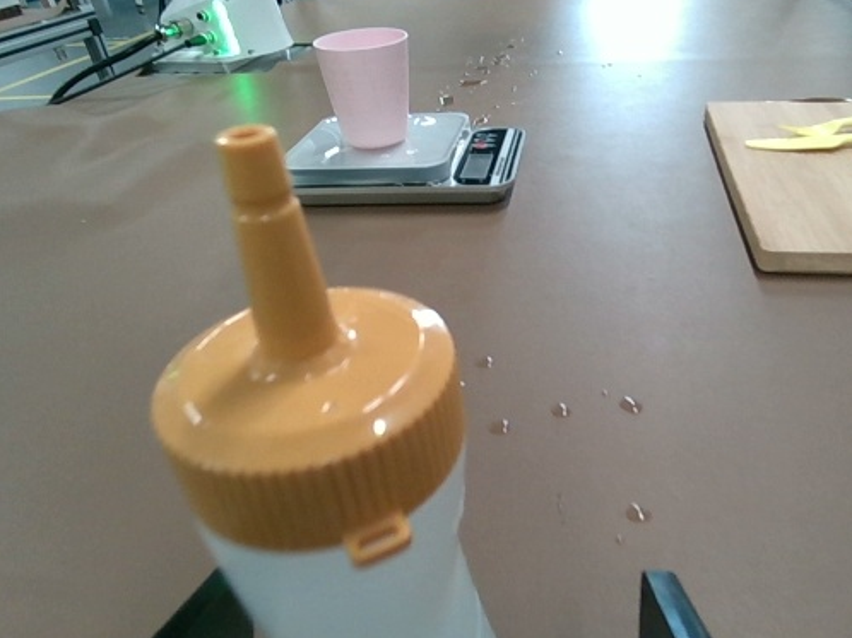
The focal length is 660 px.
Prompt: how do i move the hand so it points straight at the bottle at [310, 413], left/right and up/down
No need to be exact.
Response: Left: 1 in, then up: 2 in.

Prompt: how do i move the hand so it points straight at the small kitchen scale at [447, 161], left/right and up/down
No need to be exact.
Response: Left: 1 in, then up: 6 in.

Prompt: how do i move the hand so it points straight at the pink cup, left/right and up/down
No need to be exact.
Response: Left: 3 in, then up: 9 in.

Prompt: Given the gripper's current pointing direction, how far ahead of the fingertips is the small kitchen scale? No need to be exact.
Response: 16 in.

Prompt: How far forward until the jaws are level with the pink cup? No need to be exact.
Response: 15 in.

